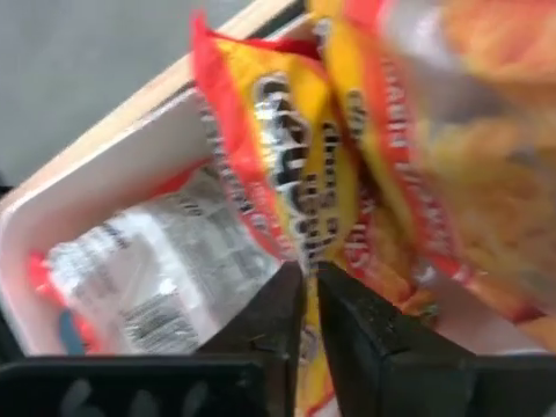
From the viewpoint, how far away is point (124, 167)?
5.81 inches

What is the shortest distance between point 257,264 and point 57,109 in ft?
3.892

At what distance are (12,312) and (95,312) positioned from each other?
0.104 ft

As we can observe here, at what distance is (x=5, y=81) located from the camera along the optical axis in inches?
44.28

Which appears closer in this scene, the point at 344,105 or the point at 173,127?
the point at 344,105

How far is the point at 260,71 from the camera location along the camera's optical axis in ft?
0.352

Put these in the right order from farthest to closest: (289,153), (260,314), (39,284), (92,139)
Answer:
(92,139) → (39,284) → (289,153) → (260,314)

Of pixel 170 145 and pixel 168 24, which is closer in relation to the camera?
pixel 170 145

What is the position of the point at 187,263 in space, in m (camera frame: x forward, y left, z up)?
(0.146, 0.035, -0.021)

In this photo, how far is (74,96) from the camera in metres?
1.095

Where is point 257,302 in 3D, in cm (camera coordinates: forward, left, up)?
(7.7, 0.4, -2.0)

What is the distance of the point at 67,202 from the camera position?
14.6 centimetres

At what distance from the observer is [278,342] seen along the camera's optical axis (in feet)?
0.201

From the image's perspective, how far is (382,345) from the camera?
0.198ft

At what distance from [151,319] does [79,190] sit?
0.057m

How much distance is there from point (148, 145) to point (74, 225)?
47mm

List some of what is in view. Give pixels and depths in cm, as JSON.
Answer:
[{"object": "upright orange Maruchan noodle packets", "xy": [284, 174], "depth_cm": 10.5}, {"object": "orange packet", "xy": [300, 232], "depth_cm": 11.2}]

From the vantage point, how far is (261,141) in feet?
0.349
